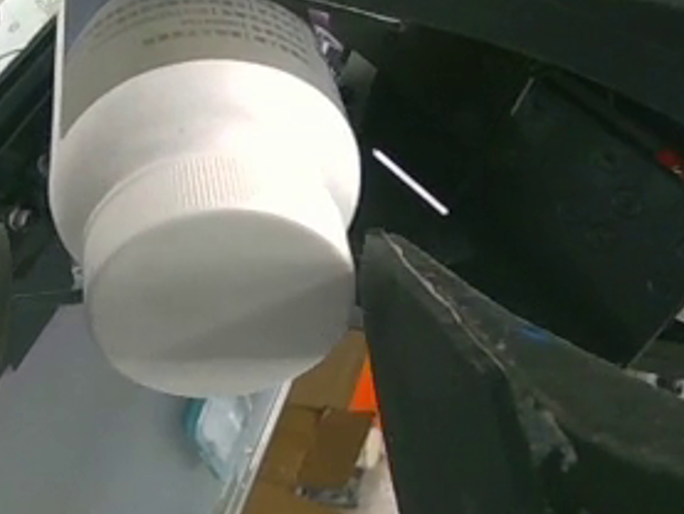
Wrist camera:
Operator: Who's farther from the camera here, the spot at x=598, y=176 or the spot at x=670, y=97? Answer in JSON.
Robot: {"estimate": "spot at x=598, y=176"}
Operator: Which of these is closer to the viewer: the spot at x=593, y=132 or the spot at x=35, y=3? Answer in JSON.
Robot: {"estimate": "spot at x=593, y=132"}
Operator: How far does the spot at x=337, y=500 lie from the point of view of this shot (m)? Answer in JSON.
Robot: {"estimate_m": 2.195}
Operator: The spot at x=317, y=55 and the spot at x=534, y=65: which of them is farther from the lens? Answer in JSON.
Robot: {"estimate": "spot at x=534, y=65"}
